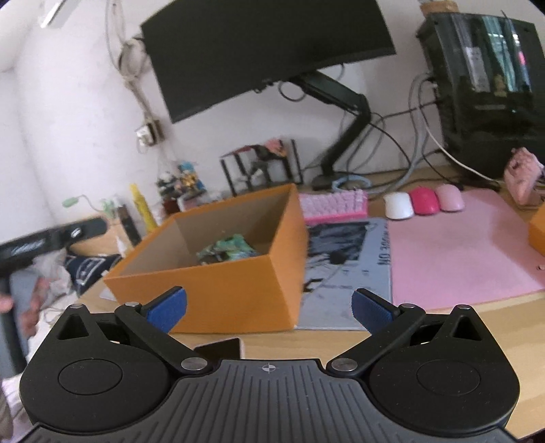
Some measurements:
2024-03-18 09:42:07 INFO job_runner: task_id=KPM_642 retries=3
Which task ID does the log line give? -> The task ID in the log line is KPM_642.
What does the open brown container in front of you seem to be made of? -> It seems to be made of cardboard.
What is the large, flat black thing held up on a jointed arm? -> A monitor
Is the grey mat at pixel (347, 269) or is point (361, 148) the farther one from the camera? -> point (361, 148)
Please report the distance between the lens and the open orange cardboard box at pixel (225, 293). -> 0.296 m
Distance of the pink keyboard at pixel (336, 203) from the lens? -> 0.572 m
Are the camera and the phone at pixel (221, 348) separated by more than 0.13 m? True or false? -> true
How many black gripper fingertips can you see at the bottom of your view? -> Two
